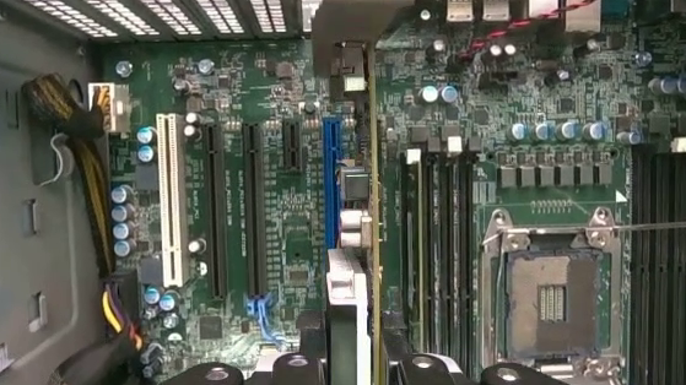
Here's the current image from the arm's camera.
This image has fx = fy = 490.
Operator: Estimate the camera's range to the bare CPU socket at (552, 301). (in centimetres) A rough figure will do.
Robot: 26 cm
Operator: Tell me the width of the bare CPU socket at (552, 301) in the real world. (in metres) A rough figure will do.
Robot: 0.05 m
